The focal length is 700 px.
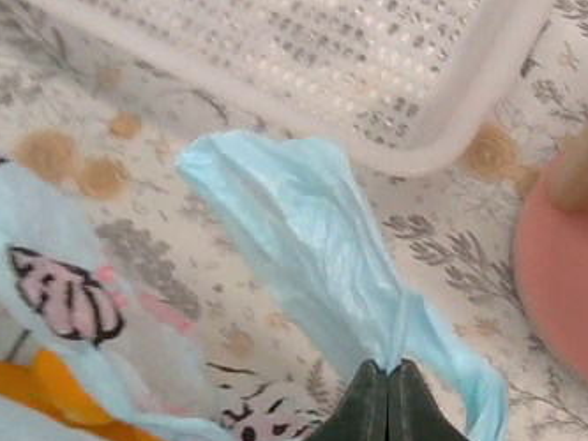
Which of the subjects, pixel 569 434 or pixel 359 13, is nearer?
pixel 569 434

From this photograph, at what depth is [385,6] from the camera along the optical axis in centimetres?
48.7

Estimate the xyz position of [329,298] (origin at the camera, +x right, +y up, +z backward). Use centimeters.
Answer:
(0.7, -1.6, -14.1)

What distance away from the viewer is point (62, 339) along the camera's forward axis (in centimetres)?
22.1

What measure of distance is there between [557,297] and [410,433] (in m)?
0.33

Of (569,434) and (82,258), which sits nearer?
(82,258)

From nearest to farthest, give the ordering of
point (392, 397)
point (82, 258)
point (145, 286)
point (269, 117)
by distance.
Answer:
point (392, 397) → point (82, 258) → point (269, 117) → point (145, 286)

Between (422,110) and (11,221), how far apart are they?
11.60 inches

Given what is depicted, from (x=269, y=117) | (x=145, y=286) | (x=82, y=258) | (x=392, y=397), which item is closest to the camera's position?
(x=392, y=397)

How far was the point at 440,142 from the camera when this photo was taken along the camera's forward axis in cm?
34.8

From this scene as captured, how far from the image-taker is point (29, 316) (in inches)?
8.77

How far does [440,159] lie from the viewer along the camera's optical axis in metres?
0.34

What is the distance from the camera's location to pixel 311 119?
0.36m

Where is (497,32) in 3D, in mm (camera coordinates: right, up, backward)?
(115, 107, -392)

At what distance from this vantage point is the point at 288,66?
1.575ft

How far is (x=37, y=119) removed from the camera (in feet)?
1.60

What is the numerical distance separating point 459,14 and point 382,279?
0.39m

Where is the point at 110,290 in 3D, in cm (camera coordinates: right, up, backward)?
(-6.0, -2.3, -23.8)

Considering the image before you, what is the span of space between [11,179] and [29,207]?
1.1cm

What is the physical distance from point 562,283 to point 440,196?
98 mm

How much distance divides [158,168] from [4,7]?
161mm

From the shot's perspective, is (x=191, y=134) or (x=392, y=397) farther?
(x=191, y=134)

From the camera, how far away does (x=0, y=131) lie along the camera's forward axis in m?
0.49
